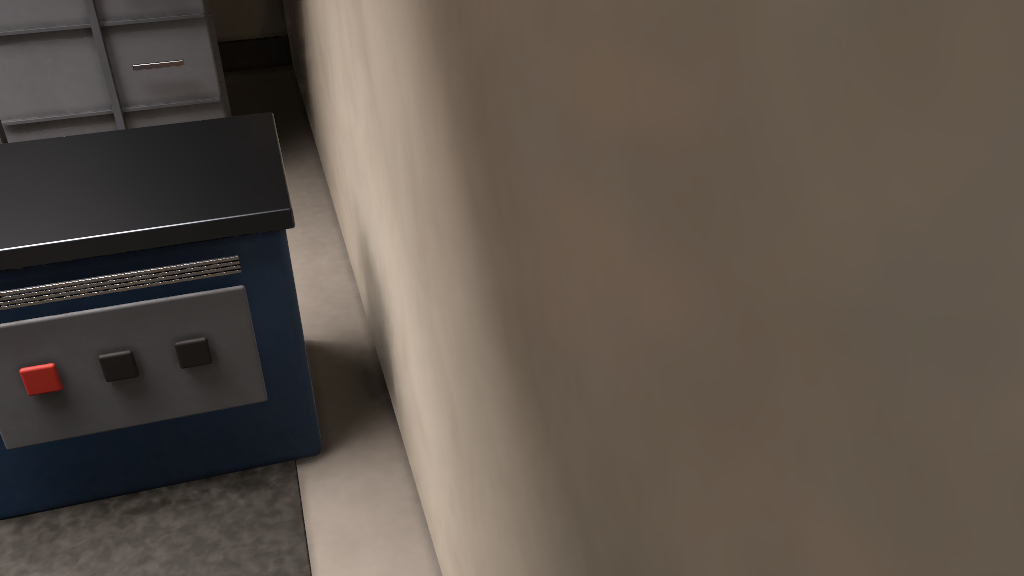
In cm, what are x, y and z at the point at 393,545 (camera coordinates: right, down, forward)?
(-38.3, 83.3, 294.5)

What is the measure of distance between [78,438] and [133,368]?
390 mm

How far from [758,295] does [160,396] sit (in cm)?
263.7

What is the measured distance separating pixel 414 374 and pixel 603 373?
68.57 inches

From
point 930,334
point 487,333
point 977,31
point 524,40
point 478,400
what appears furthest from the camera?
point 478,400

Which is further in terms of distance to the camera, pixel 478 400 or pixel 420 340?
pixel 420 340

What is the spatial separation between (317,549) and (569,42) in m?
2.403

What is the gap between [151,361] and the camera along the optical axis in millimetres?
2827

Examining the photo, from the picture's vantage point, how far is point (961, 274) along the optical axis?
43.3 cm

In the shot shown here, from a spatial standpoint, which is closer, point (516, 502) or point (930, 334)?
point (930, 334)

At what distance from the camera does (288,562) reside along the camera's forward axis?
2.873m

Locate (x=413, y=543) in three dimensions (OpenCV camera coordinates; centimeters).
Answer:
(-31.9, 82.8, 295.0)

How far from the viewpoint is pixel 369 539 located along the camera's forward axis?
9.738ft

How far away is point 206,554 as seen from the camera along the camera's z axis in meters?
2.907

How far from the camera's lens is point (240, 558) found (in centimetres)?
289.1

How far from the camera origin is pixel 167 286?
2.792 metres

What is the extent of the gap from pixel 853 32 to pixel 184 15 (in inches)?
185.61

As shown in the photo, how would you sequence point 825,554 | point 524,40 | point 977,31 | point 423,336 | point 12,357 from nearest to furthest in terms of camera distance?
point 977,31 → point 825,554 → point 524,40 → point 423,336 → point 12,357

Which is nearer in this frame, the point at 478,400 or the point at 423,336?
the point at 478,400

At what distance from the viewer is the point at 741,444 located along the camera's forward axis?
2.253 ft

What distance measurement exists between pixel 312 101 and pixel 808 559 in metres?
5.113

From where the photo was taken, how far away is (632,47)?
760mm

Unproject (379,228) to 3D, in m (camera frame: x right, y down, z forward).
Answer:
(-0.427, -0.192, 2.932)
